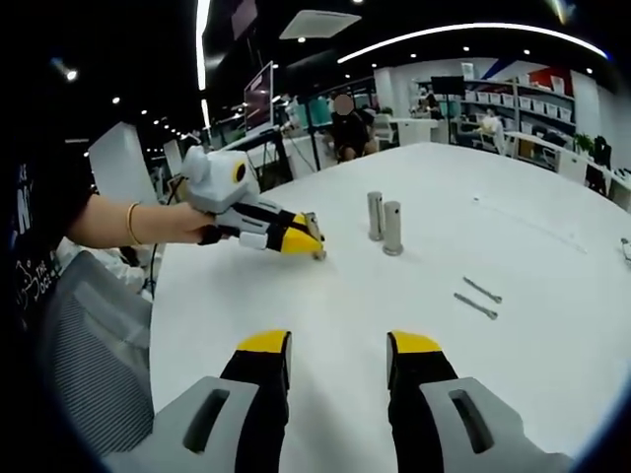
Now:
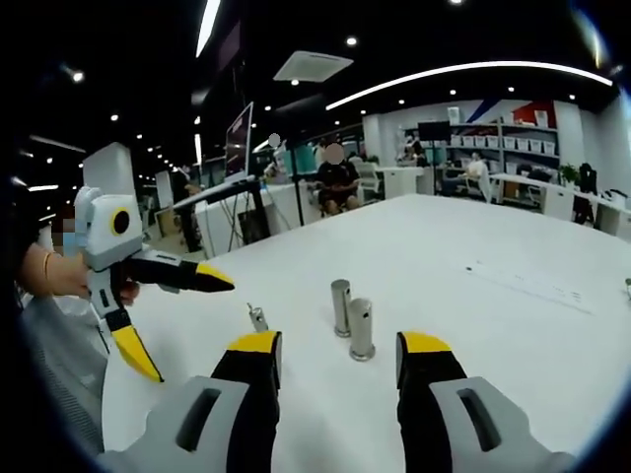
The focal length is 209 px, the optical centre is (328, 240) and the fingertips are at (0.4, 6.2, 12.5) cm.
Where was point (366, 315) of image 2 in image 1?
[397, 212]
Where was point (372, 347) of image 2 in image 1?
[401, 246]
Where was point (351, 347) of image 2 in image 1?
[384, 245]
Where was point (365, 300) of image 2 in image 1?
[395, 201]
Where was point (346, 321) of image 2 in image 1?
[379, 228]
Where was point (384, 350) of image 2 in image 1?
[409, 250]
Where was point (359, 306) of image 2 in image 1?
[391, 205]
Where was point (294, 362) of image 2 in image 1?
[336, 258]
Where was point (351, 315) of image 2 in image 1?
[384, 218]
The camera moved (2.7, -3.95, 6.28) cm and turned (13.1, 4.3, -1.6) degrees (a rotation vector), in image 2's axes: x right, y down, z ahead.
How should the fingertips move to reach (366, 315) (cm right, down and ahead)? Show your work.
In image 1: (397, 212)
Lens distortion: too large to triangulate
Estimated depth ≈ 16.3 cm
Right of the camera ≈ 3.1 cm
Down from the camera ≈ 6.3 cm
From the fingertips = (right, down, depth) - fingertips = (3.1, 6.3, 16.3) - (0.4, 6.2, 12.5) = (2.7, 0.1, 3.8) cm
Between the fingers? no
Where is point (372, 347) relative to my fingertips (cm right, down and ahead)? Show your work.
In image 1: (401, 246)
Lens distortion: too large to triangulate
Estimated depth ≈ 18.5 cm
Right of the camera ≈ 4.3 cm
Down from the camera ≈ 10.7 cm
From the fingertips = (right, down, depth) - fingertips = (4.3, 10.7, 18.5) - (0.4, 6.2, 12.5) = (3.9, 4.5, 6.0) cm
Between the fingers? no
